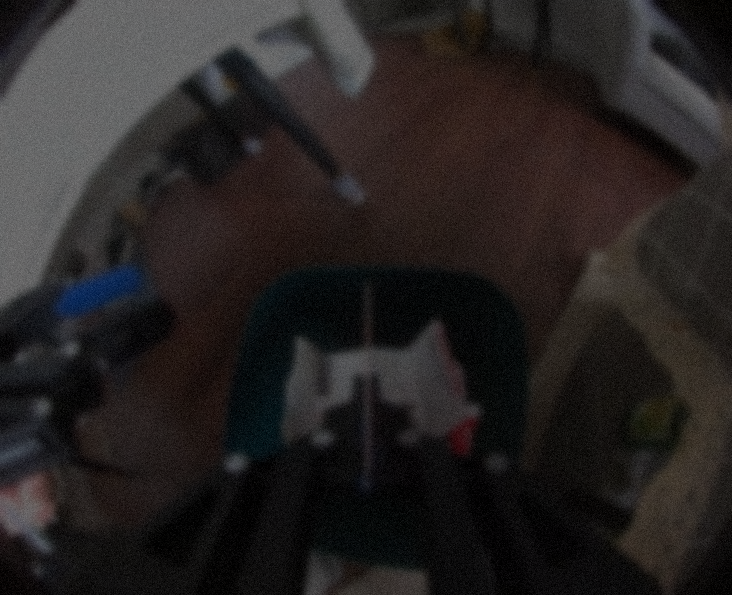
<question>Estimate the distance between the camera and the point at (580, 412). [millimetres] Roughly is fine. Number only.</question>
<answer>251</answer>
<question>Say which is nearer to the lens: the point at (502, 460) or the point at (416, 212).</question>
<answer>point at (502, 460)</answer>
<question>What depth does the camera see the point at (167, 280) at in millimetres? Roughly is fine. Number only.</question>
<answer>732</answer>
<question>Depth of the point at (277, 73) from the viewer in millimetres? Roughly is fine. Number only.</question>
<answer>1163</answer>
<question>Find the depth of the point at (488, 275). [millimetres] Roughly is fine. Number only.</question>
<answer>476</answer>
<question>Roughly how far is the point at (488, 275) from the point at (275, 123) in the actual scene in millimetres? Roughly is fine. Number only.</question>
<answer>950</answer>
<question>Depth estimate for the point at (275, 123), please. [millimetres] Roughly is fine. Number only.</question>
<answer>871</answer>
